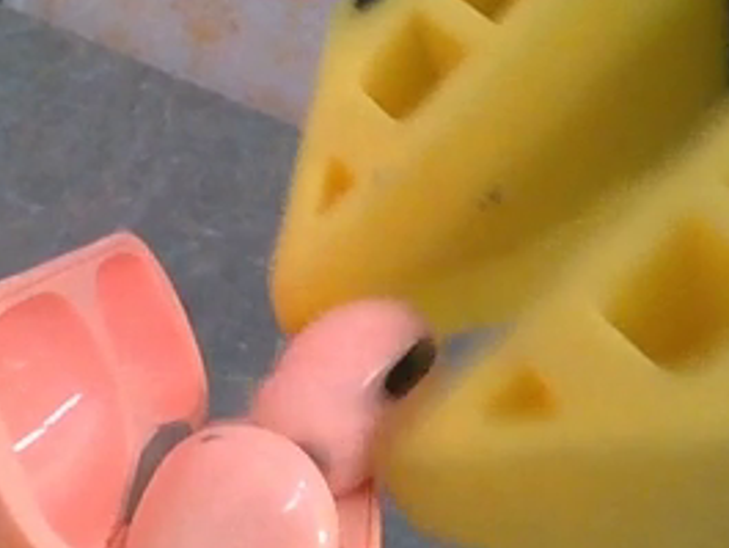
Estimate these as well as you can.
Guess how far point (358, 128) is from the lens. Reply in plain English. Point (358, 128) lies at roughly 11.2 centimeters from the camera.
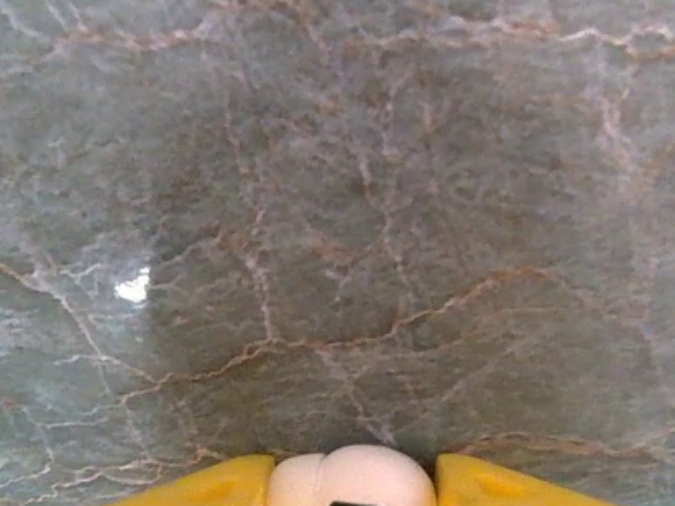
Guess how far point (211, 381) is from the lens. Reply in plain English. Point (211, 381) lies at roughly 8.6 centimeters from the camera.
